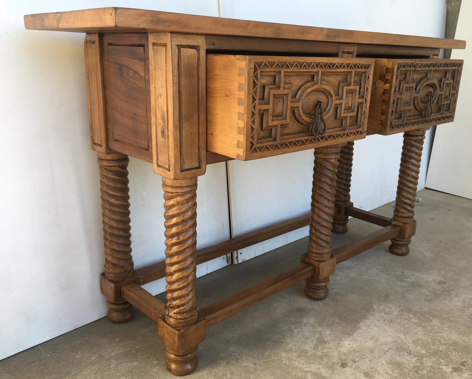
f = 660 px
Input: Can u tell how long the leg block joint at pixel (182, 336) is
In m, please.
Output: 0.107 m
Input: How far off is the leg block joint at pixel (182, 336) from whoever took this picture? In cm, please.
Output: 150.0 cm
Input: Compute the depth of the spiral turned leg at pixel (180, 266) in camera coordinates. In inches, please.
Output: 58.1 in
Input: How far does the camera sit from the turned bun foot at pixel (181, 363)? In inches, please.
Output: 60.6 in
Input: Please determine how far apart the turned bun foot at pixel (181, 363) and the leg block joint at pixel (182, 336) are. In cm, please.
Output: 8.1 cm
